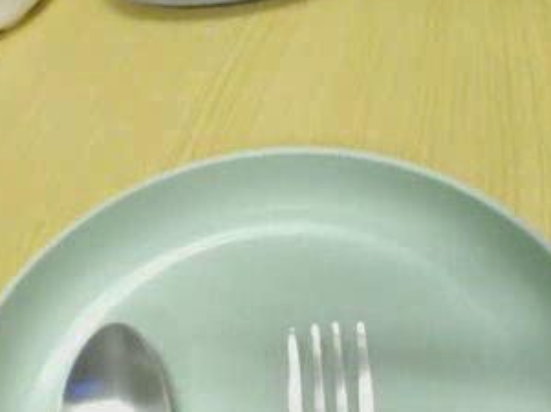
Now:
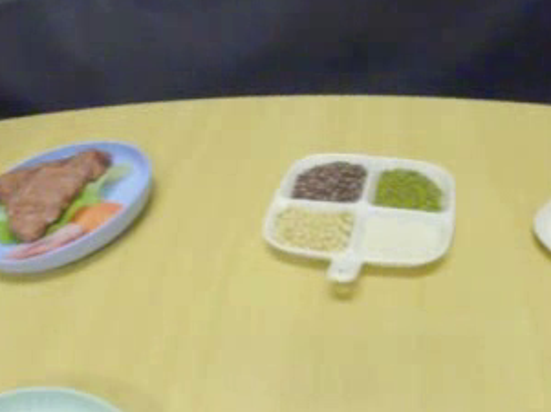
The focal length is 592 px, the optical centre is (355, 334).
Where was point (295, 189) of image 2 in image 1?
out of view
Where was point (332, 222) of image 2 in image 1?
out of view
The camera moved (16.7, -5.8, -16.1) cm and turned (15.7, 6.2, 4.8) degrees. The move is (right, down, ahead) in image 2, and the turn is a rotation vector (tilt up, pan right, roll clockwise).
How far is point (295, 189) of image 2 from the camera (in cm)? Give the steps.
Match in image 1: out of view, so can't triangulate
Depth by eye ≈ 53.5 cm
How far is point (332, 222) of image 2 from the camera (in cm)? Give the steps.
Match in image 1: out of view, so can't triangulate
Depth by eye ≈ 49.5 cm
